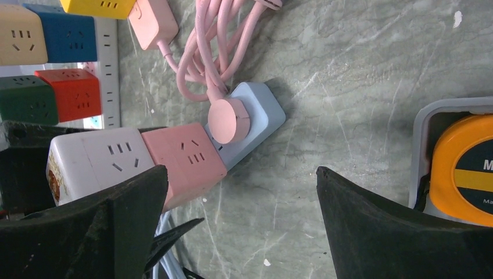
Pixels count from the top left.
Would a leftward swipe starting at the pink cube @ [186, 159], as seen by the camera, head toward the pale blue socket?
No
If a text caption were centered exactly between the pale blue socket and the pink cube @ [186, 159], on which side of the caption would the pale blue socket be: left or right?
Right
